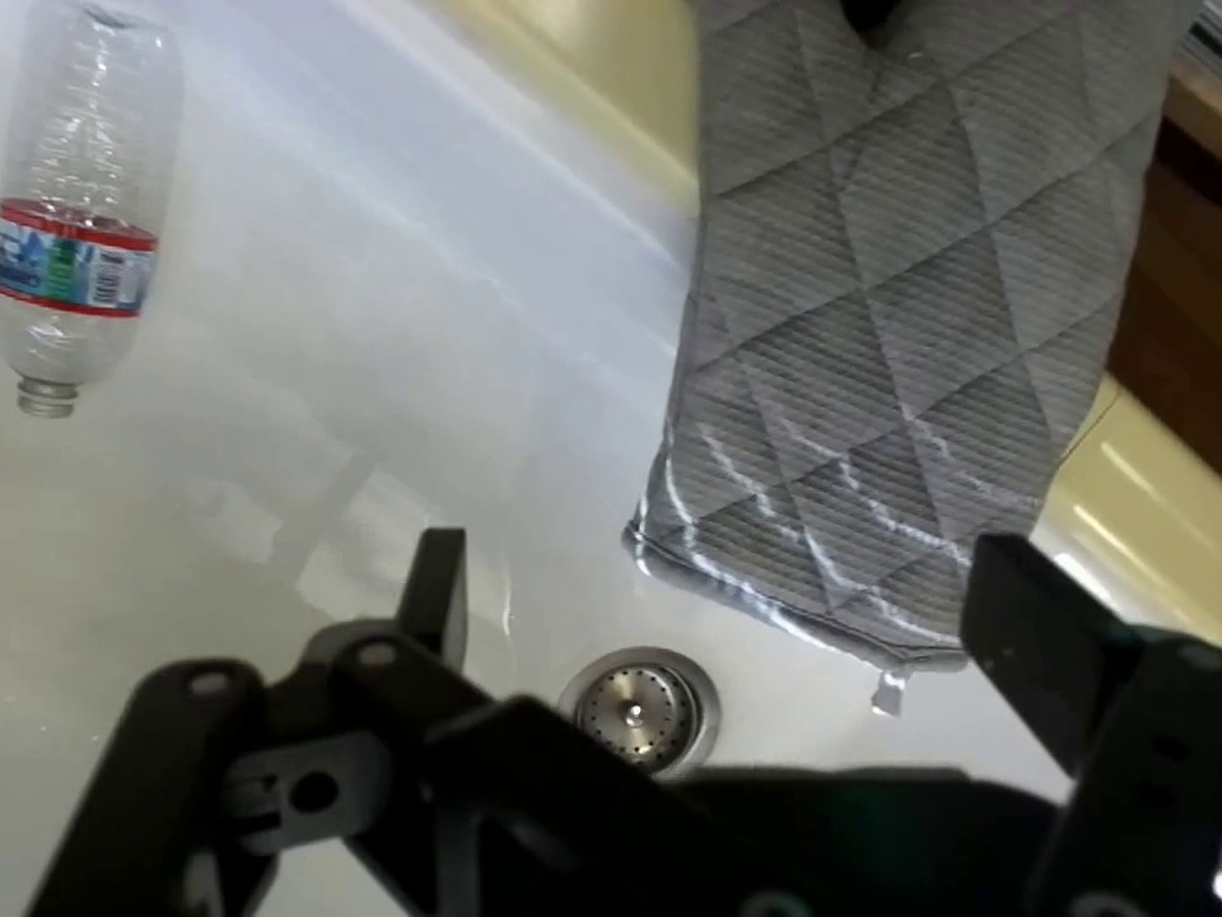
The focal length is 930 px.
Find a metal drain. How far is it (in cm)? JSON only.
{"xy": [639, 713], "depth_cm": 61.5}
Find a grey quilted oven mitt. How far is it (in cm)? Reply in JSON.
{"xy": [885, 282], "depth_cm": 31.4}
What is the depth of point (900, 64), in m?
0.30
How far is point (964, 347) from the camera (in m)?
0.32
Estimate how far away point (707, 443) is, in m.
0.32
